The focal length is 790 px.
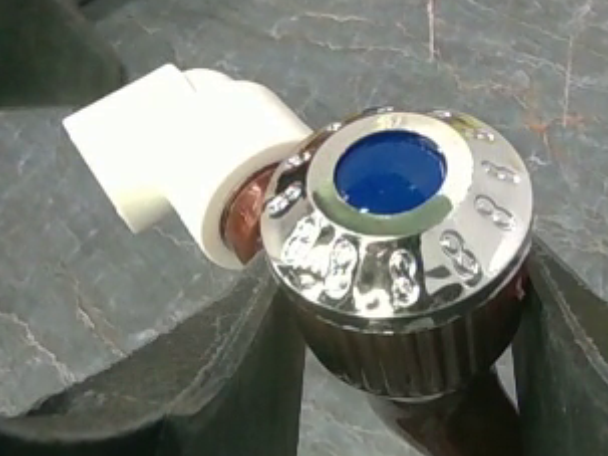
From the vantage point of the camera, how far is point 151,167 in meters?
0.18

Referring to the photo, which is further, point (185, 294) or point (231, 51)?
point (231, 51)

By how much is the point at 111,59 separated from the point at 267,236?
157 millimetres

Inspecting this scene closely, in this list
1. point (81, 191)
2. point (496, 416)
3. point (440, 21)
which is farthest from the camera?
point (81, 191)

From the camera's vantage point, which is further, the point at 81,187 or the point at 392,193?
the point at 81,187

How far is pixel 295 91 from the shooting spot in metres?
0.45

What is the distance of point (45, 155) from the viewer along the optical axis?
1.635ft

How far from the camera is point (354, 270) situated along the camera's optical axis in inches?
4.29

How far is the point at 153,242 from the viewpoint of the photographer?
43.3 cm

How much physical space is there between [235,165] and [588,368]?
4.11 inches

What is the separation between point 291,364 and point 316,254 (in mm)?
16

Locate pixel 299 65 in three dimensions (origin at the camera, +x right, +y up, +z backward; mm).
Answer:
(-2, 96, -459)

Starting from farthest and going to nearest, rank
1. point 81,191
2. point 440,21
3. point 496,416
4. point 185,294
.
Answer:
point 81,191
point 440,21
point 185,294
point 496,416

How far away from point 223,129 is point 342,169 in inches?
2.54

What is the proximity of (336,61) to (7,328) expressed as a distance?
225 mm

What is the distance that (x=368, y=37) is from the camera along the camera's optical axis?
45.0 centimetres

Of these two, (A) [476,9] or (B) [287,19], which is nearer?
(A) [476,9]

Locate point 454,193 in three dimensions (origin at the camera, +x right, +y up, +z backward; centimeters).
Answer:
(2.1, 0.5, -11.1)

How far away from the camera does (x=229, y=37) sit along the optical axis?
49.3cm

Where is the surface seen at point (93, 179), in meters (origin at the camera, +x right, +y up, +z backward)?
(-0.119, 0.029, -0.472)

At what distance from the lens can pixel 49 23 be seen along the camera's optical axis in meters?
0.26

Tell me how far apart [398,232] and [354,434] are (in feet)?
0.81

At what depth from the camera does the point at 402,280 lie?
0.11 meters
